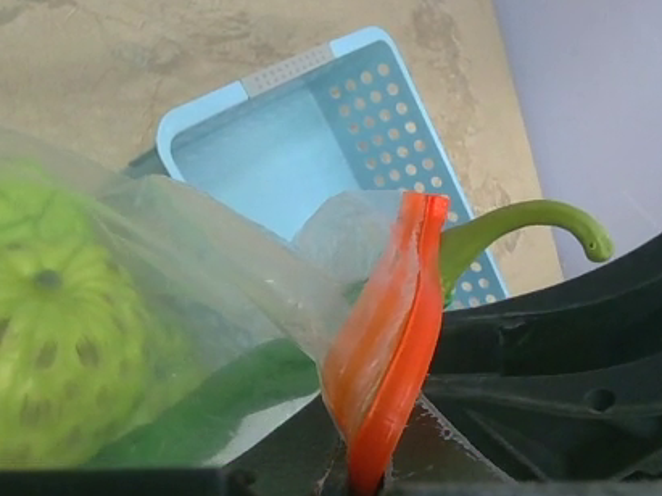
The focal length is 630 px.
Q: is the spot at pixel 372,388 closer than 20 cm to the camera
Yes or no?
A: Yes.
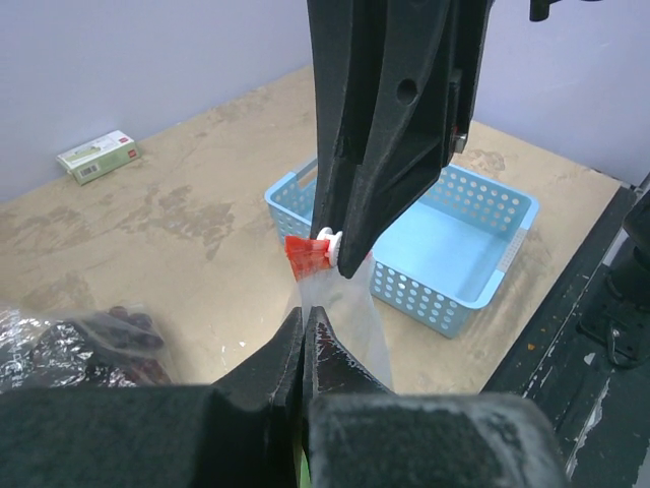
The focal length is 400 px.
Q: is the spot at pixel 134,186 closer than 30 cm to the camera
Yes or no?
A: No.
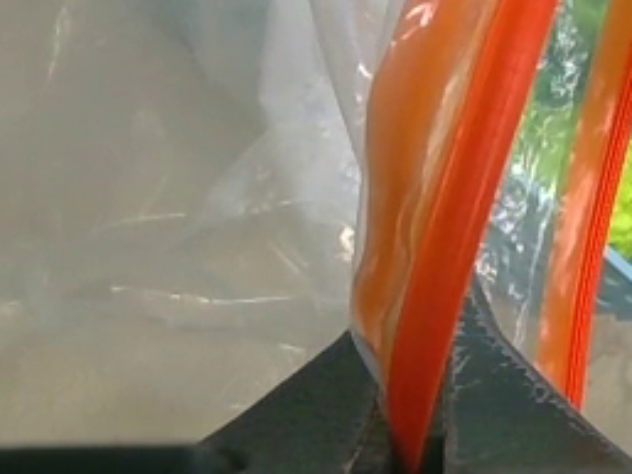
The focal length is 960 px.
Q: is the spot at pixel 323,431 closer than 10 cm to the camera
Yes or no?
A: Yes.
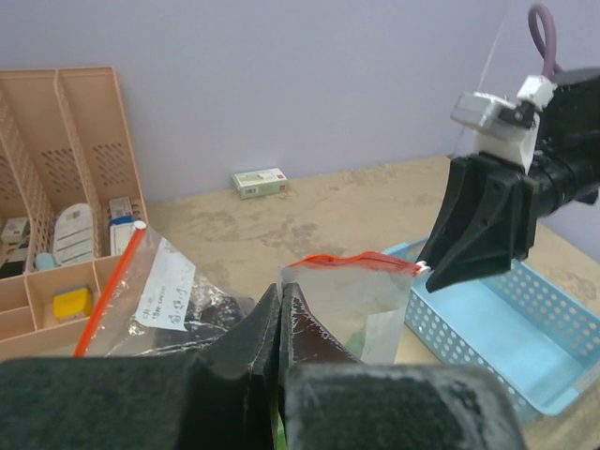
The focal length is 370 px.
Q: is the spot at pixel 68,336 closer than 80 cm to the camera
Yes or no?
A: Yes.
